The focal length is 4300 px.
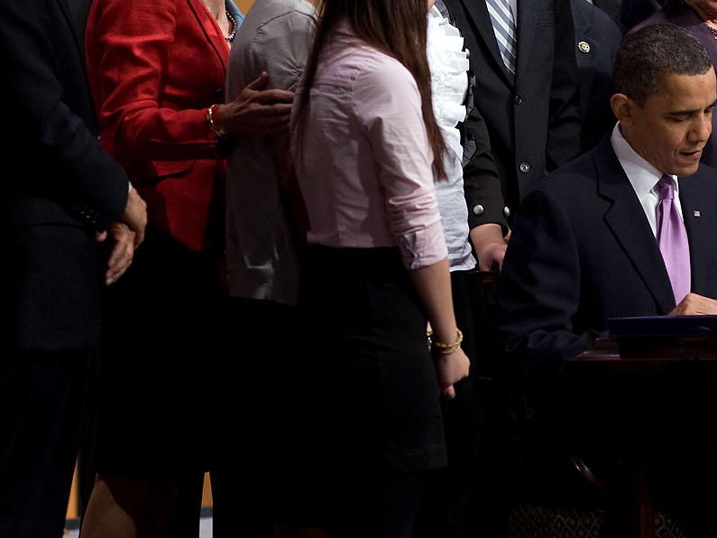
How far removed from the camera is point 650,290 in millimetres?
7510

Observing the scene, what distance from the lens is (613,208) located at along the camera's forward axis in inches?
295

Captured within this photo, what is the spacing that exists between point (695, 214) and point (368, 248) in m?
1.32

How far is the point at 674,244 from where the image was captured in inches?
301

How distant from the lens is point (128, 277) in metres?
7.25

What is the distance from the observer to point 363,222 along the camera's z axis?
6.54 meters

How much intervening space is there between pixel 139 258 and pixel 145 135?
0.21 meters

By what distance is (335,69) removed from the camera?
6607 millimetres

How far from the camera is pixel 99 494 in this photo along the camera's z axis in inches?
281

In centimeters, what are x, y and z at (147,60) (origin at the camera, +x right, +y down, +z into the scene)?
(-36, -35, 729)

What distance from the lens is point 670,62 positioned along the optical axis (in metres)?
7.42

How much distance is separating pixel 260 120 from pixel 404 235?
0.51 metres

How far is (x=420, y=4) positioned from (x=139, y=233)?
2.02ft

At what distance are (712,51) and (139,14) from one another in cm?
172

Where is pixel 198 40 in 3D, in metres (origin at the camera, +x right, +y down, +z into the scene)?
(-0.27, -0.39, 7.35)

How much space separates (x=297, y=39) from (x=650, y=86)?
746 millimetres

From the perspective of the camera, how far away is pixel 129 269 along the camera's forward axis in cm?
728

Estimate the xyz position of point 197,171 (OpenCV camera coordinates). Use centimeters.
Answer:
(-27, -17, 730)
